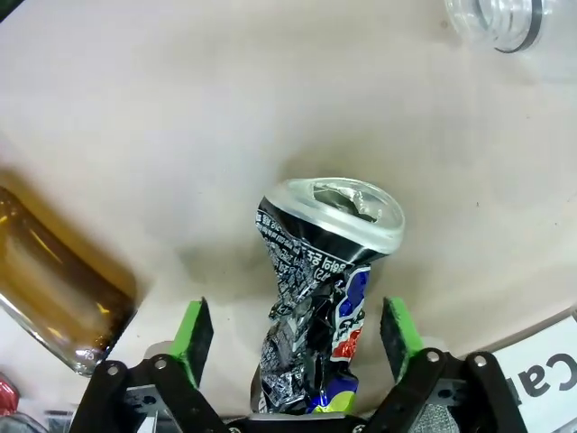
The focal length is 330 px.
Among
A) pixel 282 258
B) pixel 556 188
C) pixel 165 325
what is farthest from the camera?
pixel 165 325

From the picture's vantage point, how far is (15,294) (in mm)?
126

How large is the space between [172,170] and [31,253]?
0.303 feet

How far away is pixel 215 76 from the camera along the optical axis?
128 millimetres

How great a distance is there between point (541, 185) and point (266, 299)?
0.16 m

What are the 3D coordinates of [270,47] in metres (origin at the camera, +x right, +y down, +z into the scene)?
(-0.007, -0.073, 0.123)

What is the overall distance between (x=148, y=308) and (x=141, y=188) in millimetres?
75

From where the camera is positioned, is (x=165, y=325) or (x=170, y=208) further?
(x=165, y=325)

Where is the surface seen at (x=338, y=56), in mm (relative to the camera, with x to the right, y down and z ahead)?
(21, -69, 123)

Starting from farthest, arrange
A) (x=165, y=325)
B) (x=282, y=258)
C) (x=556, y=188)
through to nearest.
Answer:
(x=165, y=325), (x=556, y=188), (x=282, y=258)

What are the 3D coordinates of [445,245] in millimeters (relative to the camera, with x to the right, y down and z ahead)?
(80, 12, 154)

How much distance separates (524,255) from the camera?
0.15 m

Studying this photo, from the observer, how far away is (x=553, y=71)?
0.375 ft

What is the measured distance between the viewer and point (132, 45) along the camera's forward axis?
122mm

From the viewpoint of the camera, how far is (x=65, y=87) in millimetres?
129

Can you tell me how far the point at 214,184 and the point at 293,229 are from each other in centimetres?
5.9

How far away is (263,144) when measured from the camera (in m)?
0.14

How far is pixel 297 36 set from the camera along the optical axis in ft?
0.40

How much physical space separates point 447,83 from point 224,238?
127 millimetres

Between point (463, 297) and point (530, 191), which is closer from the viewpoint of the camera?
point (530, 191)

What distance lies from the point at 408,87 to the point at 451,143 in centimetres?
3.3

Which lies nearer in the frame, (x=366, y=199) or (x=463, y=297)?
(x=366, y=199)

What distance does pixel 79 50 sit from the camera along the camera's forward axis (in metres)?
0.12
